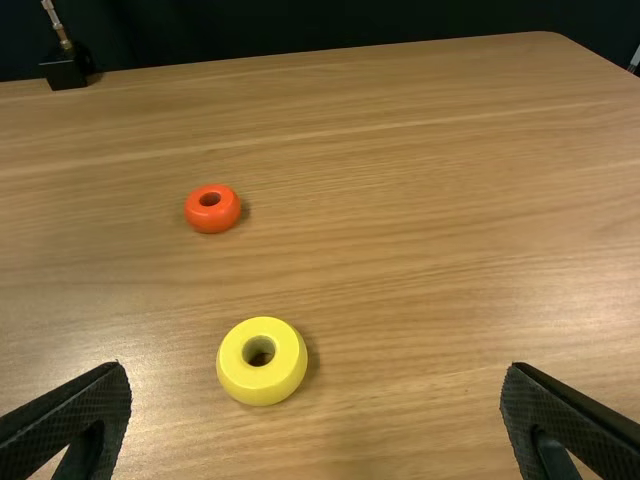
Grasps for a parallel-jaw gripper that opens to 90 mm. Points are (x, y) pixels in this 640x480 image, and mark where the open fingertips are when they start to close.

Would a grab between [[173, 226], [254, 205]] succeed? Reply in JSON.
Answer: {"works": true}

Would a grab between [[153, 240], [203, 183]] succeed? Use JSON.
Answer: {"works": false, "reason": "slips"}

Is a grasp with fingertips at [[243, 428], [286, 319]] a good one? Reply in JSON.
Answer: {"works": true}

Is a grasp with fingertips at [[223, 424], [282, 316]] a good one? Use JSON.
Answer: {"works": true}

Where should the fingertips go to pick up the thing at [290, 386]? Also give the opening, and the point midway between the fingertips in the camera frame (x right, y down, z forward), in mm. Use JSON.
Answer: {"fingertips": [[203, 389], [323, 349]], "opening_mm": 69, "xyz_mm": [-27, 71, 216]}

